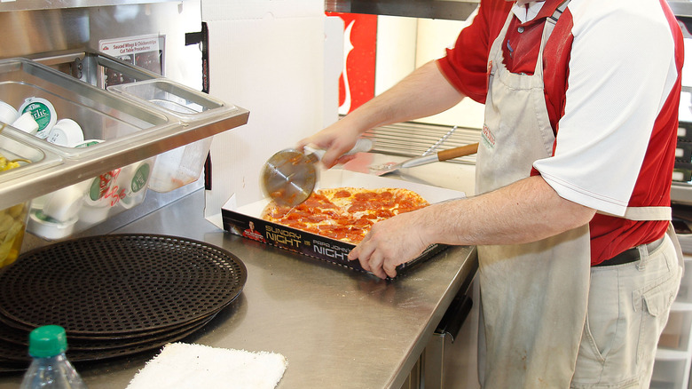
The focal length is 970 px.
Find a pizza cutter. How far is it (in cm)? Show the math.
Location: (296, 172)
Endpoints: (263, 189), (369, 139)
Size in pixels = √((369 - 263)² + (189 - 139)²) = 117 px
Actual size ≈ 22.3 cm
Distance = focal length × actual size / size in pixels = 970 × 22.3 / 117 = 184.9 cm
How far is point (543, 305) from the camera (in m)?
1.682
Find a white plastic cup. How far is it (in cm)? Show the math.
Location: (41, 114)
Endpoints: (30, 97), (50, 131)
Size in pixels = √((50 - 30)² + (131 - 97)²) = 39 px
Actual size ≈ 6.2 cm
Distance = focal length × actual size / size in pixels = 970 × 6.2 / 39 = 154.2 cm
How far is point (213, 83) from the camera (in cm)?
176.2
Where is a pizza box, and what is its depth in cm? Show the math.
Location: (318, 243)
Endpoints: (224, 229), (464, 195)
Size in pixels = √((464 - 224)² + (229 - 195)²) = 242 px
Actual size ≈ 44.1 cm
Distance = focal length × actual size / size in pixels = 970 × 44.1 / 242 = 176.8 cm
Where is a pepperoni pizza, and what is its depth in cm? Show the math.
Location: (345, 210)
Endpoints: (265, 219), (427, 202)
Size in pixels = √((427 - 265)² + (219 - 202)²) = 163 px
Actual size ≈ 32.1 cm
Distance = focal length × actual size / size in pixels = 970 × 32.1 / 163 = 191.0 cm
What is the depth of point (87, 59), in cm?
168.0
